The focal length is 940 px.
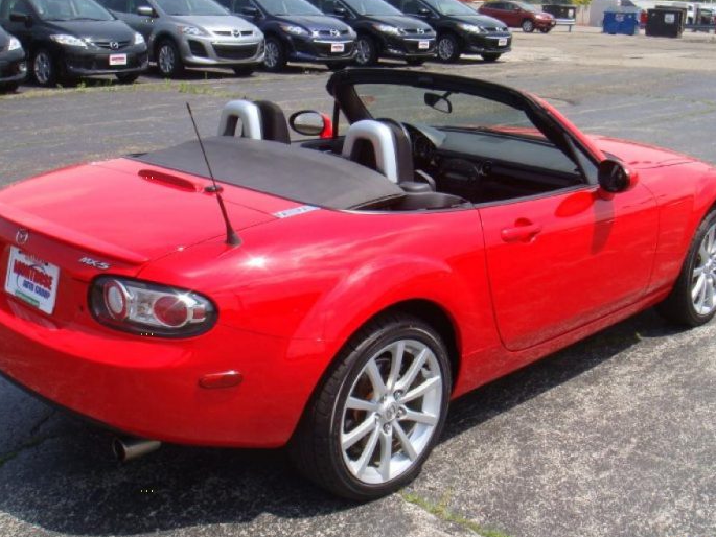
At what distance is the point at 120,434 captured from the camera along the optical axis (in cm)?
283

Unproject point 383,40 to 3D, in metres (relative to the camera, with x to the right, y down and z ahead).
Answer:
(0.55, -4.97, 20.45)

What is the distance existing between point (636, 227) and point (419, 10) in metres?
19.8

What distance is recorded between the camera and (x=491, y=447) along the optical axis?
11.9ft

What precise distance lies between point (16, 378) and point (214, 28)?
1485 centimetres

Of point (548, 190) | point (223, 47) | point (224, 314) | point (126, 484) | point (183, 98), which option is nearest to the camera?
point (224, 314)

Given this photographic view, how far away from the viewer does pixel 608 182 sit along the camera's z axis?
3962 mm

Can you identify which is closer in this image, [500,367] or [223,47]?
[500,367]

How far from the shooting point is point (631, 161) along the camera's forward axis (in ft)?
15.2

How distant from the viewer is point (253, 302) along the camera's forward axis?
277cm

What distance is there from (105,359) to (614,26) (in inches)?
1812

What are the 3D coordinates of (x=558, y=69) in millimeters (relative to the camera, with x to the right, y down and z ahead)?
(4506, -4470, 21132)

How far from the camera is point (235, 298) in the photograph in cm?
275

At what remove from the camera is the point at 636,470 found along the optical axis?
3476 millimetres

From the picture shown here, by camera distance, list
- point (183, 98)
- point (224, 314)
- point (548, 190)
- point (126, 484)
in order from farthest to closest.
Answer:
point (183, 98), point (548, 190), point (126, 484), point (224, 314)

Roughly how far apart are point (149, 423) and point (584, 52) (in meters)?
27.5

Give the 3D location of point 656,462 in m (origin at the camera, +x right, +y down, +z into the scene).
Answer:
(1.13, 0.73, 3.55)

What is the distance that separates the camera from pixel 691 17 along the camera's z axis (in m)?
59.2

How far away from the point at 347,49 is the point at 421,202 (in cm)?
1645

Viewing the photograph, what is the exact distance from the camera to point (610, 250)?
13.3 ft

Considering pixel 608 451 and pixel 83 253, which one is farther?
pixel 608 451

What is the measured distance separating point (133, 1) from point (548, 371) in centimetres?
1583

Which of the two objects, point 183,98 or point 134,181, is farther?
point 183,98
